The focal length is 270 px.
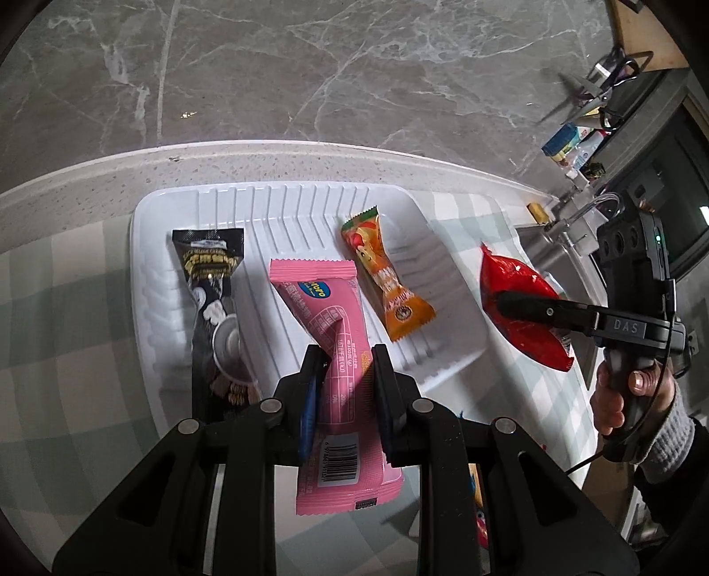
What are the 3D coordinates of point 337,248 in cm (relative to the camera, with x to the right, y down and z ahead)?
(-0.8, -3.6, 24.8)

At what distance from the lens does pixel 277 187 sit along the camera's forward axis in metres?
0.215

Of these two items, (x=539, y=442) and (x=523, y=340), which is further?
(x=539, y=442)

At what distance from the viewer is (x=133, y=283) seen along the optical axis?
12.7 cm

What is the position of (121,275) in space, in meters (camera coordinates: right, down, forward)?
(-0.163, -0.009, 0.149)

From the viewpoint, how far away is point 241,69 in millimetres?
127

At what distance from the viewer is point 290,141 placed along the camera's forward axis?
206 millimetres

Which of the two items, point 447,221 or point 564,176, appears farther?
point 564,176

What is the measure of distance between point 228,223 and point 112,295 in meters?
0.111

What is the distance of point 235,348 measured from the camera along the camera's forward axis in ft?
0.443

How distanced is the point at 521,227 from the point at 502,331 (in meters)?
0.582

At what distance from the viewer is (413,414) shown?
0.244ft

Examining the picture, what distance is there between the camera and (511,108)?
261 mm

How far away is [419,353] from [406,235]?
0.133m

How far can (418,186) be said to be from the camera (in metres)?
0.332

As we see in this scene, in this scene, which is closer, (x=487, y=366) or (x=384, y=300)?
(x=384, y=300)

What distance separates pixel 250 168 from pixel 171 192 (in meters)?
0.066
